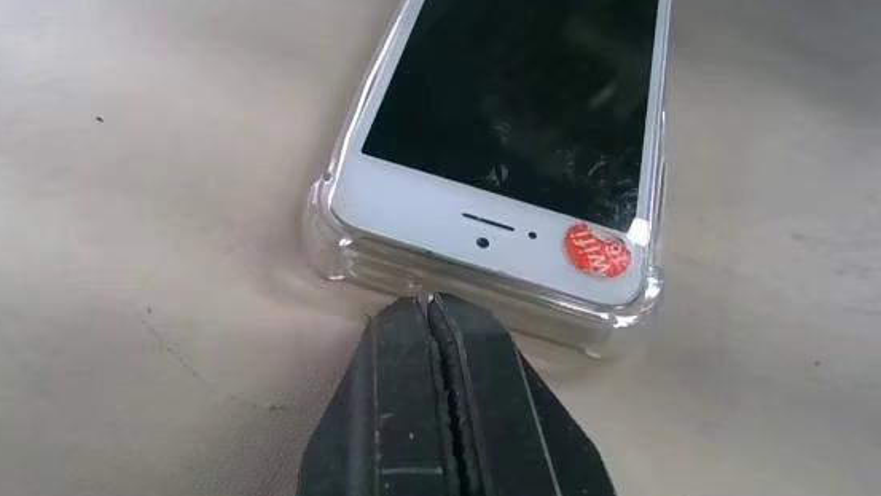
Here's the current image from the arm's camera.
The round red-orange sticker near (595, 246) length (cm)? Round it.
~1 centimeter
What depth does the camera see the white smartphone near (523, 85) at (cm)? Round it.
~12 centimeters
